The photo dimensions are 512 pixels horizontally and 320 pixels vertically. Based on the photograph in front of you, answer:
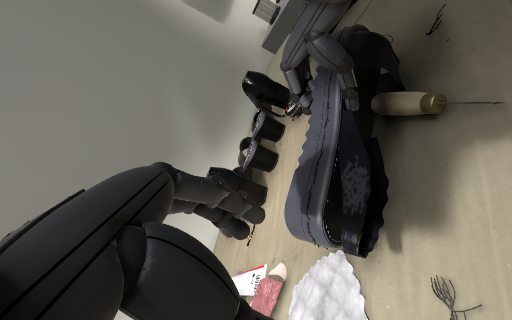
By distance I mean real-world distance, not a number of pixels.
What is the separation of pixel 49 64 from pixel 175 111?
1.242 ft

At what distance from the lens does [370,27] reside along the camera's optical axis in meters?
0.47

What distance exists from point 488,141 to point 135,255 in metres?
0.25

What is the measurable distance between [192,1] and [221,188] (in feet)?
4.30

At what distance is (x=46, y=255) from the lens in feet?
0.19

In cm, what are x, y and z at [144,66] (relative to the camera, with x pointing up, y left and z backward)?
(32.2, 38.4, -98.8)

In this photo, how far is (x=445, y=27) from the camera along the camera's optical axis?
1.011 feet

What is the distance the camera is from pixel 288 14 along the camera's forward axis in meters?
1.15

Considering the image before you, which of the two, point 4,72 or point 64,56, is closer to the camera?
point 4,72

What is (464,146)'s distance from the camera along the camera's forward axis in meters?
0.23

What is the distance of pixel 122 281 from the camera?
6.7 cm

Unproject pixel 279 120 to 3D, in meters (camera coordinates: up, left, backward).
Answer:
(0.101, -0.060, -0.733)

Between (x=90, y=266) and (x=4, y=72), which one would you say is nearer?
(x=90, y=266)

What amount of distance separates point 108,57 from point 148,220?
103.1cm

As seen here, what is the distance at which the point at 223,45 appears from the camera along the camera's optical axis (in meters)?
1.20

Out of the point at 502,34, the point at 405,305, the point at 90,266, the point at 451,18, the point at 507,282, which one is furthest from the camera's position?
the point at 451,18

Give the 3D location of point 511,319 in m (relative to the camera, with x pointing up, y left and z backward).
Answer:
(-0.089, -0.142, -0.160)

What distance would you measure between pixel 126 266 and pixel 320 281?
29.1 centimetres

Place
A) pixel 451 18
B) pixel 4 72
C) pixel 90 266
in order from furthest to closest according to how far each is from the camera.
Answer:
pixel 4 72 > pixel 451 18 > pixel 90 266

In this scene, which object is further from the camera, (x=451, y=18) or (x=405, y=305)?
(x=451, y=18)

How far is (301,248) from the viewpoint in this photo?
0.39 meters

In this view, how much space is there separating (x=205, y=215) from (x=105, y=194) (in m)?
0.09

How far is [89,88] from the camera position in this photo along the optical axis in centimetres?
87.1
